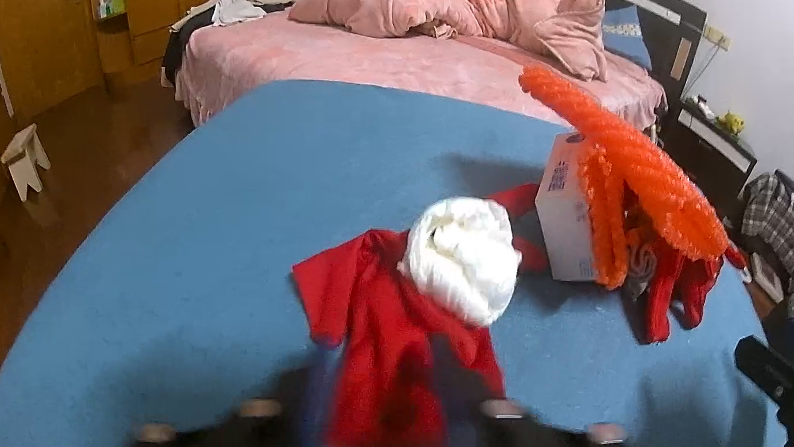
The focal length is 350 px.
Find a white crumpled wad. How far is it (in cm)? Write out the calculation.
Position in the image: (461, 258)
Endpoints: (417, 220), (515, 285)
Size in the image = sqrt((515 - 417)^2 + (285 - 220)^2) = 118 px
Actual size ≈ 5.2 cm
Depth = focal length * actual size / size in the image = 350 * 5.2 / 118 = 15.4 cm
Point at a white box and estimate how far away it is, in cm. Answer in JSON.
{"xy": [566, 221], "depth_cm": 16.3}
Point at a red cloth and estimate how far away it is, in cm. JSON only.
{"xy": [395, 358], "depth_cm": 14.3}
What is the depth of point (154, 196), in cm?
22.1
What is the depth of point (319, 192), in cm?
23.4
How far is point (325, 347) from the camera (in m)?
0.15
